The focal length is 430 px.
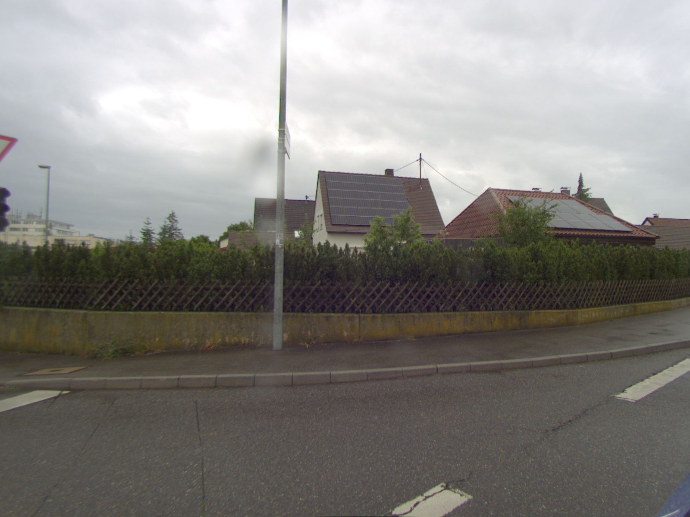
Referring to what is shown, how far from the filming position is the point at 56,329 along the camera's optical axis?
8.24m

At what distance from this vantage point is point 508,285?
8.69 meters

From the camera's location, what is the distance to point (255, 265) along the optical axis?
26.6ft

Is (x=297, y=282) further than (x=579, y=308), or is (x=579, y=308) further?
(x=579, y=308)

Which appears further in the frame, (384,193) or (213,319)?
(384,193)

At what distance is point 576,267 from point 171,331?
337 inches

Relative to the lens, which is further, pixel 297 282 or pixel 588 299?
pixel 588 299

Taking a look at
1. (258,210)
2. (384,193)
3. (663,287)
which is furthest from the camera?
(258,210)

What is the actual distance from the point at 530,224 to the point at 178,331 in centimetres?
1105

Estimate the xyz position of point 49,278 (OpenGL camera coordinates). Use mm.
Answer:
(-5784, -381, -8695)

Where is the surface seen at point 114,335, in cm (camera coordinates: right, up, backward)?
(-413, -133, -794)

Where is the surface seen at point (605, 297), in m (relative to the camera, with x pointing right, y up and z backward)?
(6.19, -0.89, -9.89)

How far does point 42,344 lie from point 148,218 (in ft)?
113

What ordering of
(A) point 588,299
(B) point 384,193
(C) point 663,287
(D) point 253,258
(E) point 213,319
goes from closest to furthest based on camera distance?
(E) point 213,319 → (D) point 253,258 → (A) point 588,299 → (C) point 663,287 → (B) point 384,193

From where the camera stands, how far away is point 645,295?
11.2 metres

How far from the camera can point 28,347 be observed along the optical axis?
850cm

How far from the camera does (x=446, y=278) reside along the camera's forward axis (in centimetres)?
866

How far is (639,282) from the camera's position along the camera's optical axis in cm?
1071

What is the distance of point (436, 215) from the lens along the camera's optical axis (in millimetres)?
32967

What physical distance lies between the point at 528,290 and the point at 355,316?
157 inches

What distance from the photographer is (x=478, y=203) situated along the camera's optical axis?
73.1ft

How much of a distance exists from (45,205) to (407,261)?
29.8 metres

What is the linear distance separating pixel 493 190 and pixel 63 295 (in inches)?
732
